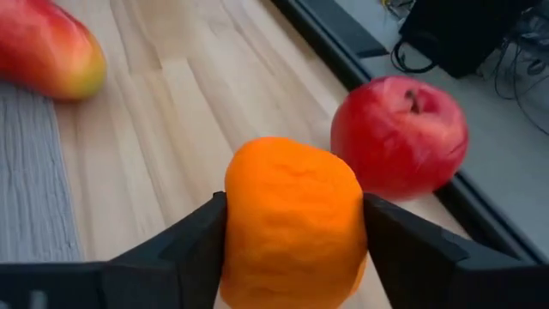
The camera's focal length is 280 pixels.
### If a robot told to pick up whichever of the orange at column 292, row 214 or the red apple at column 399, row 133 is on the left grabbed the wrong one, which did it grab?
the red apple

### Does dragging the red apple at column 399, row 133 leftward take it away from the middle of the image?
no

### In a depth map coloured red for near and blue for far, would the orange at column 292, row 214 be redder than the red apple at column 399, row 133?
yes

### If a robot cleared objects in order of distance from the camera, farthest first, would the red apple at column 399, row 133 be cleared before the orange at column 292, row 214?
yes

